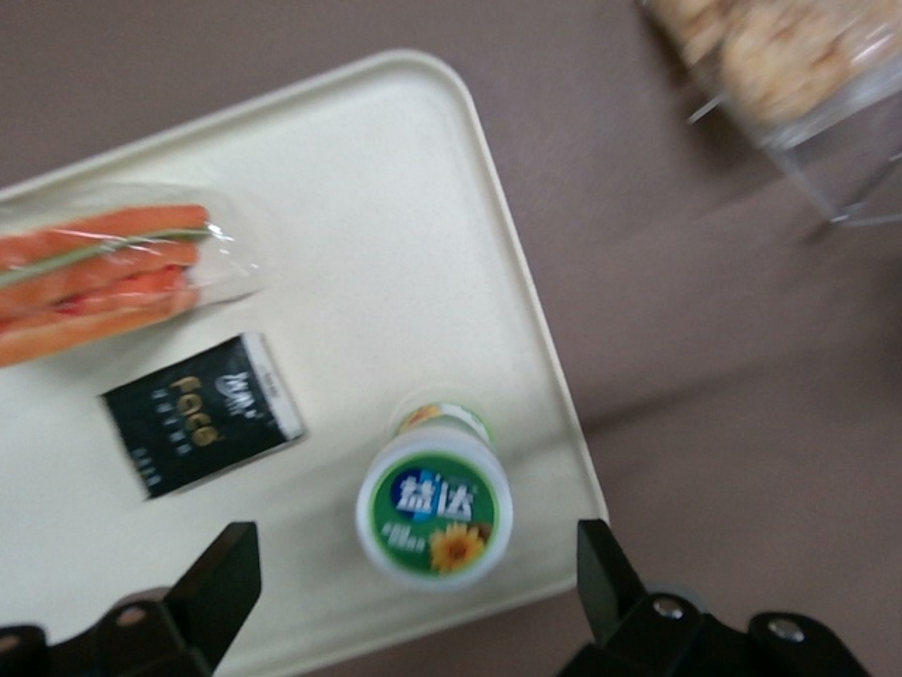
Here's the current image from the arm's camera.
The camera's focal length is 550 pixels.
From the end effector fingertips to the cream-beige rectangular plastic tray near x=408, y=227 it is 0.154 m.
